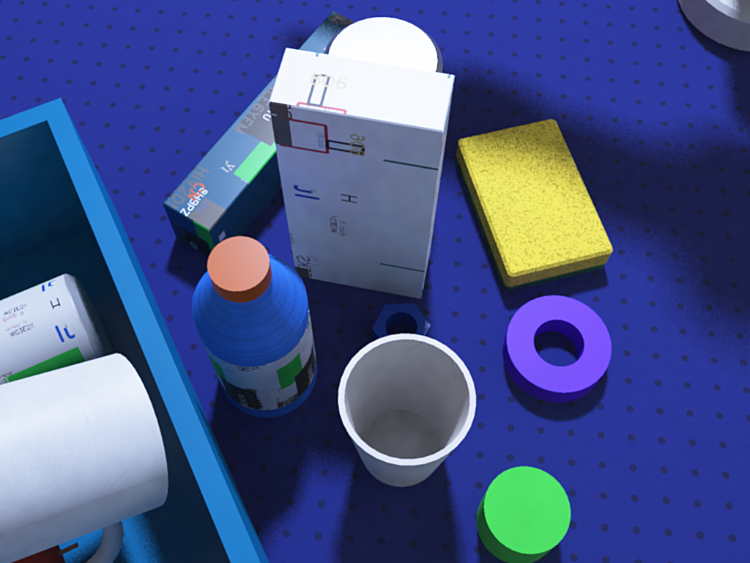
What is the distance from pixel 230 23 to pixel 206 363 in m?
0.286

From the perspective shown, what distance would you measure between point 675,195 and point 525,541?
0.281m

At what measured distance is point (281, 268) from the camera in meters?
0.453

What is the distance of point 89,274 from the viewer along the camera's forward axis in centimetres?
57.9

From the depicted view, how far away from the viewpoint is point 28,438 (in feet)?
1.217

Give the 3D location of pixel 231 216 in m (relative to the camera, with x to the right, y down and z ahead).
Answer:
(-0.094, -0.042, 0.566)

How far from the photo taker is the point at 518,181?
0.589 metres

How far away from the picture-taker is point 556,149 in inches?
23.68

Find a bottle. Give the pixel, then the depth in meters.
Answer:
(255, 328), 0.438 meters

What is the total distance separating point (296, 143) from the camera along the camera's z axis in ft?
1.454

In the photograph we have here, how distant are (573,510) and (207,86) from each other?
39.9 centimetres

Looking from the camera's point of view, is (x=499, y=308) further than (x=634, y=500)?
Yes

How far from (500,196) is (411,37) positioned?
12.2 cm

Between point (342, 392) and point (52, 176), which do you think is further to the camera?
point (52, 176)

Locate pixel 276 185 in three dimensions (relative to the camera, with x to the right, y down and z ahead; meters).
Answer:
(-0.069, -0.067, 0.604)

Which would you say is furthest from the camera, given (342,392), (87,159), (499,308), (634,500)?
(499,308)

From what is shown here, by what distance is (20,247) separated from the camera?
22.64 inches

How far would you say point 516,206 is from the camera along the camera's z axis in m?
0.581
